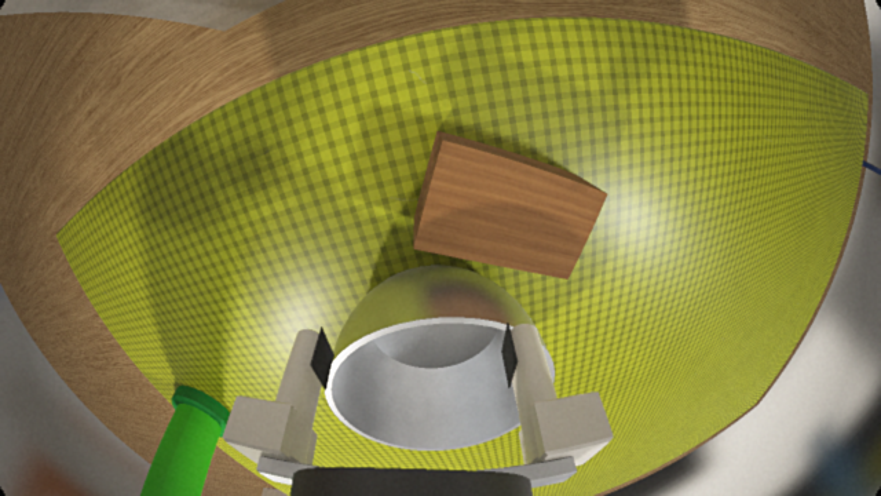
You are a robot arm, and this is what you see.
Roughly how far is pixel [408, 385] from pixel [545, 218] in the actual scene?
Approximately 6.7 in.
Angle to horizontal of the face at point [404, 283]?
Approximately 78 degrees.
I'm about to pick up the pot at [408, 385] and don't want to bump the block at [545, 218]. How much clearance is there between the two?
Approximately 0.5 in.
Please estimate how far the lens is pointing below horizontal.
Approximately 62 degrees.
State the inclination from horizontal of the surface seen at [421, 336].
Approximately 0 degrees.
